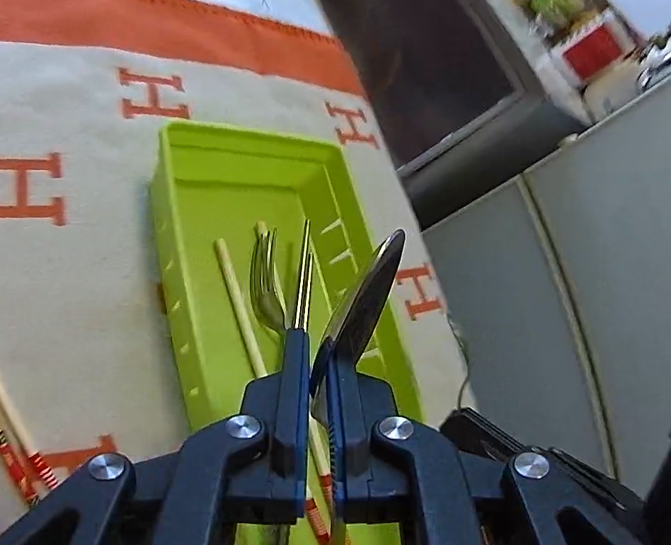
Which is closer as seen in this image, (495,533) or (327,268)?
(495,533)

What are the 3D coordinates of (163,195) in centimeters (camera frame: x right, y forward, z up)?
(-8.2, 19.5, 3.6)

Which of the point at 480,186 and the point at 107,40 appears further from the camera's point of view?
the point at 480,186

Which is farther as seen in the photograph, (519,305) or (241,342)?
(519,305)

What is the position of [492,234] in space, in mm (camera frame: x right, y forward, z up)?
(242, 635, 54)

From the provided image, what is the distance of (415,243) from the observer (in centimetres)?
35.5

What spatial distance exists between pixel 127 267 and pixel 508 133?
22.61 inches

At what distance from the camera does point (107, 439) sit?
0.560ft

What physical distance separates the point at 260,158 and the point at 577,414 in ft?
1.871

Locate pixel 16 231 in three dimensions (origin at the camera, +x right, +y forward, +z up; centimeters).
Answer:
(-15.7, 17.2, 1.7)

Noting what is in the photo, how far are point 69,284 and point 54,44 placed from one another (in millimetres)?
165

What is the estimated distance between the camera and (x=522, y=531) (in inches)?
2.27

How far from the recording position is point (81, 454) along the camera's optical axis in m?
0.160

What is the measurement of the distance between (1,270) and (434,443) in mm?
198

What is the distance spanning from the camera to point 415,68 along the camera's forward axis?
684 millimetres

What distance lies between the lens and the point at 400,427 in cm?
8.5

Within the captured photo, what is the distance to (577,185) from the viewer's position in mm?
530

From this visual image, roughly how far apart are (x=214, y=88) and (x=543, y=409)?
23.86 inches

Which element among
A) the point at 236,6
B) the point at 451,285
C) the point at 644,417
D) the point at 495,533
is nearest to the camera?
the point at 495,533

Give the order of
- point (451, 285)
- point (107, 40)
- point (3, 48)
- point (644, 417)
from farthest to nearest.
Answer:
1. point (451, 285)
2. point (644, 417)
3. point (107, 40)
4. point (3, 48)

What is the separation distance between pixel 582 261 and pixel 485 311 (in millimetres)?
176

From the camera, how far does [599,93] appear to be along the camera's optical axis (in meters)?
0.618

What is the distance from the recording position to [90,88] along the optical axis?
0.722ft
